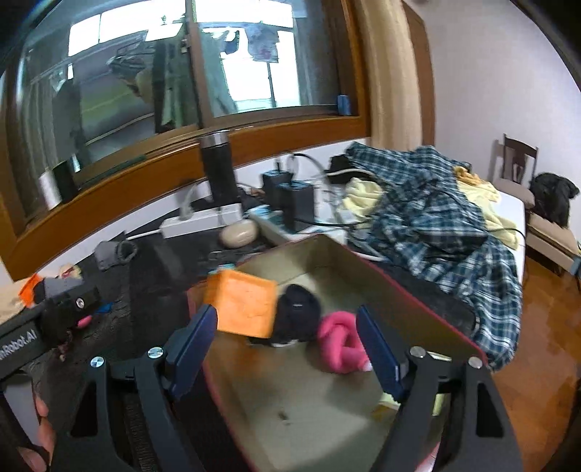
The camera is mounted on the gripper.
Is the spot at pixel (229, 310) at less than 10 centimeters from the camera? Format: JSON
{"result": false}
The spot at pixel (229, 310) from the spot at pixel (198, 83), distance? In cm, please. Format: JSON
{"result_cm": 73}
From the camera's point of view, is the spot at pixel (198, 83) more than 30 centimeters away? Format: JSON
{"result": true}
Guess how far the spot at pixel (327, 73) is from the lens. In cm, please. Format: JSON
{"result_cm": 87}
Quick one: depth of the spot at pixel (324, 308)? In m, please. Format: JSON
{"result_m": 0.25}
